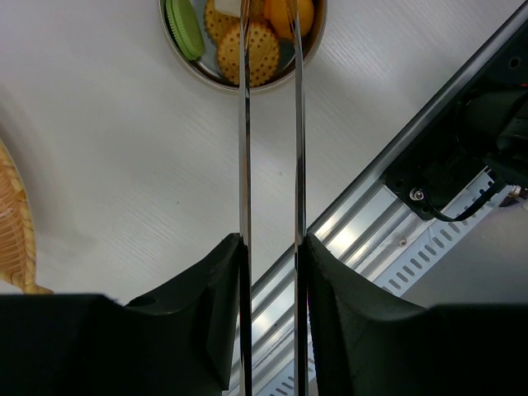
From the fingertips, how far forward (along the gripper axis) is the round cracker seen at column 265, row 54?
15.5 cm.
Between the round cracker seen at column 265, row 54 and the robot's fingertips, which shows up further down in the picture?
The robot's fingertips.
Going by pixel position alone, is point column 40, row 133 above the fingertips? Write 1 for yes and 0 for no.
1.
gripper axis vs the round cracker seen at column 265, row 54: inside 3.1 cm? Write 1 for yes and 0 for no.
1
